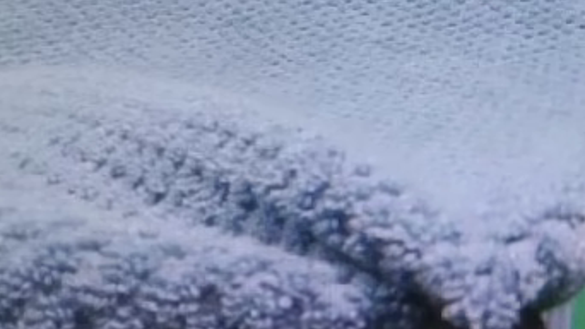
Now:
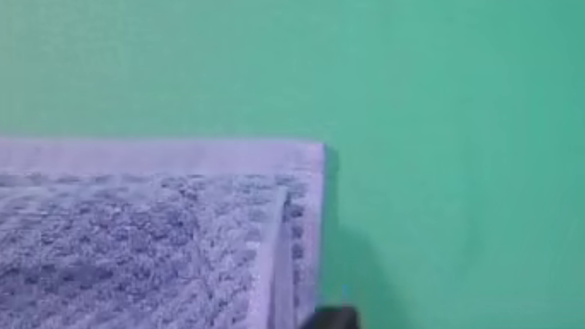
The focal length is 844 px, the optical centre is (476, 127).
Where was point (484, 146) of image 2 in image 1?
out of view
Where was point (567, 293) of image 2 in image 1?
out of view
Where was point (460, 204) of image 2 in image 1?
out of view
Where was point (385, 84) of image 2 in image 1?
out of view
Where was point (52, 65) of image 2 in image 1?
out of view
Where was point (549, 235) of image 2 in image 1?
out of view
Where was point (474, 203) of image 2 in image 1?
out of view
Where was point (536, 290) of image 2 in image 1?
out of view
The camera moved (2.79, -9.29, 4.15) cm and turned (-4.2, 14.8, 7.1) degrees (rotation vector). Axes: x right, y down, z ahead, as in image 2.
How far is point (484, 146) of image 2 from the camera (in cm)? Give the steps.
Same point in image 1: out of view, so can't triangulate
Estimated depth: about 37.2 cm
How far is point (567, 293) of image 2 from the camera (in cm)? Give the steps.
Same point in image 1: out of view, so can't triangulate
Estimated depth: about 36.0 cm
